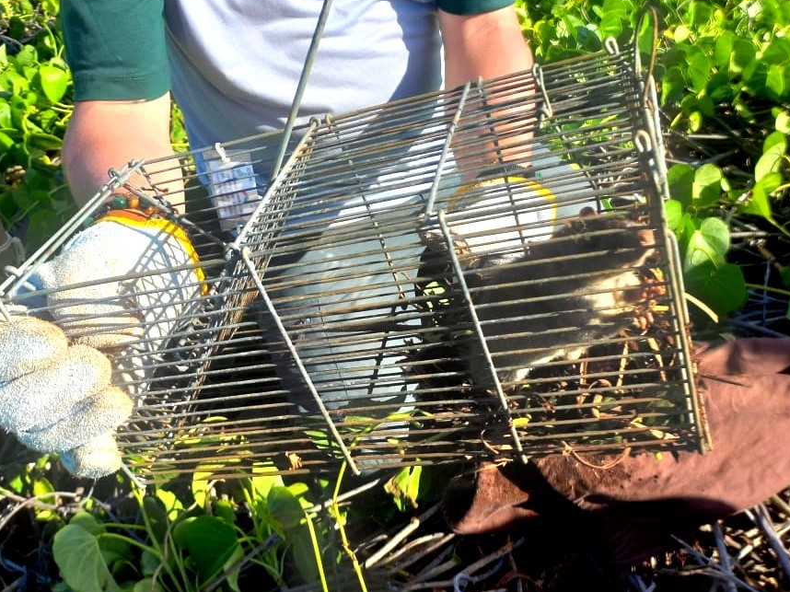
is the wire cage trap at pixel <415, 289> thinner than 40 centimetres across
Return a boolean. True
Estimate the real-world distance between the gray work glove at pixel <86, 339> and the brown cloth sack at pixel <715, 483>. 40.7 centimetres
How big is the wire cage trap at pixel <415, 289> along its longest side? 42.3 centimetres
I'd like to know the width of the gray work glove at pixel <86, 339>. 9.3 centimetres
Can you tell how far the gray work glove at pixel <86, 339> is from the camera? 55.8 centimetres
